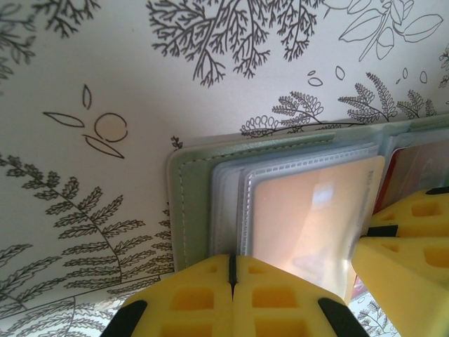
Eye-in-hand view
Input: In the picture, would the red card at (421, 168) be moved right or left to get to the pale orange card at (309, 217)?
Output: left
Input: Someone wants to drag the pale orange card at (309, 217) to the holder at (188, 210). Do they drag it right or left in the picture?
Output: left
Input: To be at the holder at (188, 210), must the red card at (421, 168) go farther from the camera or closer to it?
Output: closer
